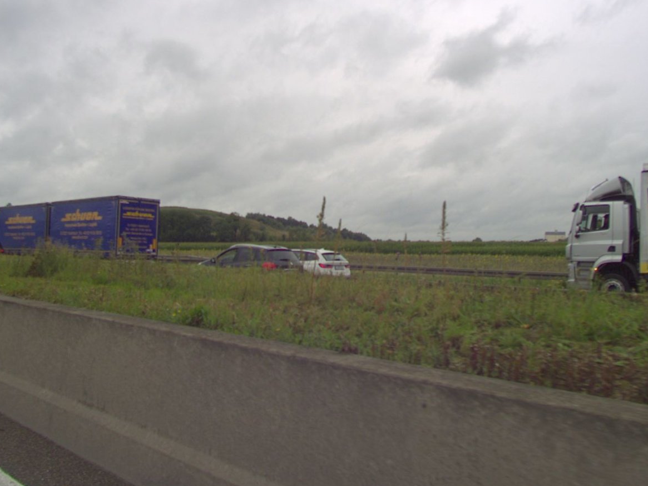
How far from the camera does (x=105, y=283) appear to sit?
7037mm

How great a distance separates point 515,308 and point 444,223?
79 centimetres

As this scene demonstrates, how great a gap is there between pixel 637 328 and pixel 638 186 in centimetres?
1481

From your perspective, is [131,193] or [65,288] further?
[131,193]

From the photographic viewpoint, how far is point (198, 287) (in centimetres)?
625

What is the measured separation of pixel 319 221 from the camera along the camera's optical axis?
15.5 ft

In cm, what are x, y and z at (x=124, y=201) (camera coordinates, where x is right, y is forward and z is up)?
(-1019, 2821, 207)

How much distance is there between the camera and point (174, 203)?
29.9m

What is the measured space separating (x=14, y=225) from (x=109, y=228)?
41.1 feet

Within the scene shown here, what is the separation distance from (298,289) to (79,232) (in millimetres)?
29119

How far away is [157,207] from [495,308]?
27243 mm

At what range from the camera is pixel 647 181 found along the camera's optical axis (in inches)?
624

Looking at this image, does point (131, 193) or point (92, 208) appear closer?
point (131, 193)

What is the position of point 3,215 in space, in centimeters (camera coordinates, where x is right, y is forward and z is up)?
(-2238, 3832, 187)

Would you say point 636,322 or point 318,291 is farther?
point 318,291

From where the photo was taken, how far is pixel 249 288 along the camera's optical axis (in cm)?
593

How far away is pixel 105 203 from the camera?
96.6 feet

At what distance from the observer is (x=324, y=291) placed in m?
5.53

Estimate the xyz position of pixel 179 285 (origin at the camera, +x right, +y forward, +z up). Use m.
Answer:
(-1.58, 6.07, -0.45)

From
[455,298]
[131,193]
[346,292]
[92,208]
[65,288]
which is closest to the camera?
[455,298]

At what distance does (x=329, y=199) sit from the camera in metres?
4.75

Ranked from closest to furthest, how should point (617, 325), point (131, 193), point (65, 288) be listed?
point (617, 325) → point (65, 288) → point (131, 193)

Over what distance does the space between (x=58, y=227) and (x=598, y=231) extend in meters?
29.2
